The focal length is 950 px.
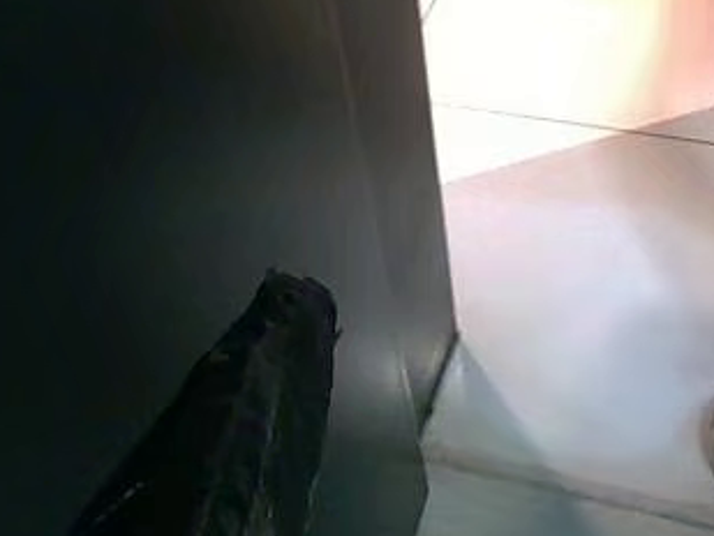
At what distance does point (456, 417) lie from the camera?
0.907 m

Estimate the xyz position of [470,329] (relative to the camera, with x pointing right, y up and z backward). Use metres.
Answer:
(0.116, -0.062, -0.963)

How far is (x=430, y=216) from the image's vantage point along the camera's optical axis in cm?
79.5

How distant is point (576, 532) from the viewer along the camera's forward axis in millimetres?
825

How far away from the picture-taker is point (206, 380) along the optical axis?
8.7 centimetres

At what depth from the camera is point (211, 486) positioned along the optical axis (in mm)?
74

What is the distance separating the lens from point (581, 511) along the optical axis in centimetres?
83.5

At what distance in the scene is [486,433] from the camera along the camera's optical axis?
89.3 cm

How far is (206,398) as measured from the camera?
8.4 cm

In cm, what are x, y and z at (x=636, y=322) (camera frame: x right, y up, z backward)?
(28.3, -5.5, -93.6)

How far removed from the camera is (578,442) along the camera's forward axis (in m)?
0.872

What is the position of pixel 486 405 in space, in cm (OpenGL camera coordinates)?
(12.5, -13.2, -91.1)
